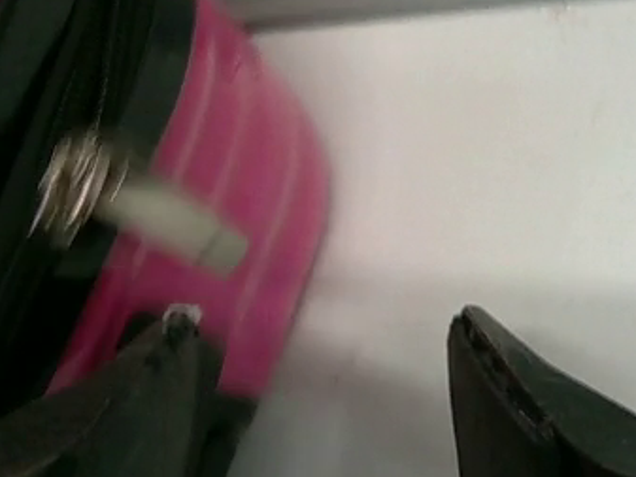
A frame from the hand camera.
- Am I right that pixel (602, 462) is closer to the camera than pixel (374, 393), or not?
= Yes
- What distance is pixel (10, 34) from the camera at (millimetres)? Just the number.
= 130
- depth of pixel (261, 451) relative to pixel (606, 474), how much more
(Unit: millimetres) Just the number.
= 156
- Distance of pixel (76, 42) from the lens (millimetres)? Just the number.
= 140
